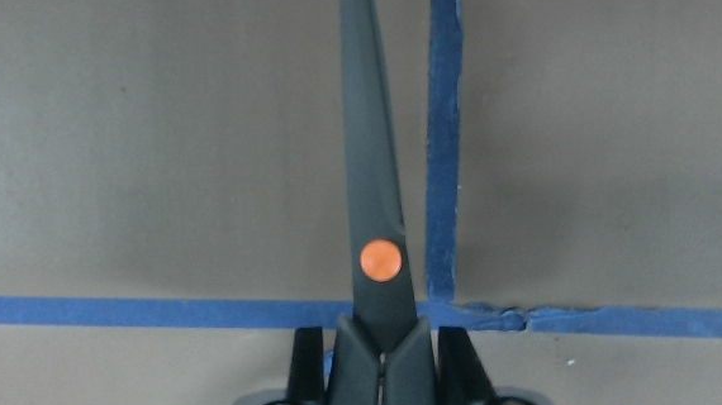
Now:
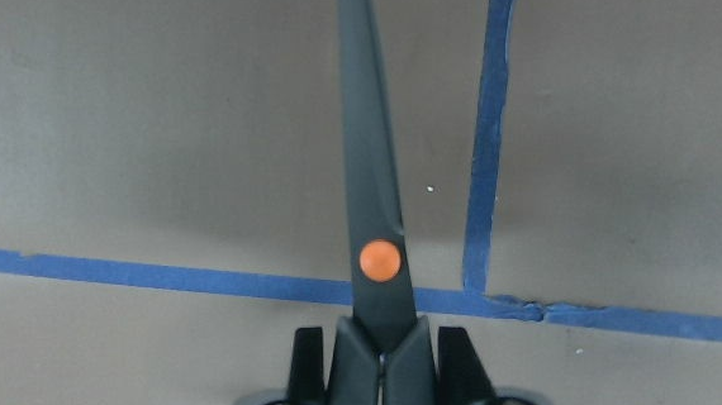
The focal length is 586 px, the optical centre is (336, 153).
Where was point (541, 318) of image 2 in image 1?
[523, 326]
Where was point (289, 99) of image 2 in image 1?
[200, 85]
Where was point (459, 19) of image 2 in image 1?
out of view
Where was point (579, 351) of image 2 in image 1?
[571, 361]
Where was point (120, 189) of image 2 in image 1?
[7, 209]
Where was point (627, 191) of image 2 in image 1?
[615, 168]
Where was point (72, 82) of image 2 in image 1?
out of view
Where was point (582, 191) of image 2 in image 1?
[561, 172]
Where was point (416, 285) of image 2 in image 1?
hidden
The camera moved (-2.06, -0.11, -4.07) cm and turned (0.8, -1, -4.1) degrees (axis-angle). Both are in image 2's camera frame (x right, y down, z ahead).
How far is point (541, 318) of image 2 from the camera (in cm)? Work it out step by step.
In image 1: (523, 326)
Lens distortion: small
Without the rotation = (523, 326) rotated by (-0.8, 1, 4.1) degrees = (522, 349)
Shift in y = 349 - 318 = 31 px
Pixels from centre = 349 - 153 = 196 px
Depth = (focal length · move down - pixels from centre · move ahead) / shift = (586 · (-0.11) - 196 · (-4.07)) / 31 = (-64.46 - (-797.72)) / 31 = 733.26 / 31 = 23.7 cm
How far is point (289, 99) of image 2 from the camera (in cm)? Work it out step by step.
In image 1: (200, 85)
Lens distortion: small
Without the rotation = (200, 85) rotated by (-0.8, 1, 4.1) degrees = (216, 84)
Shift in x = 216 - 289 = -73 px
Pixels from centre = 216 - 336 = -120 px
Depth = (focal length · move right - pixels from centre · move ahead) / shift = (586 · (-2.06) - (-120) · (-4.07)) / (-73) = (-1207.16 - 488.4) / (-73) = -1695.56 / (-73) = 23.2 cm
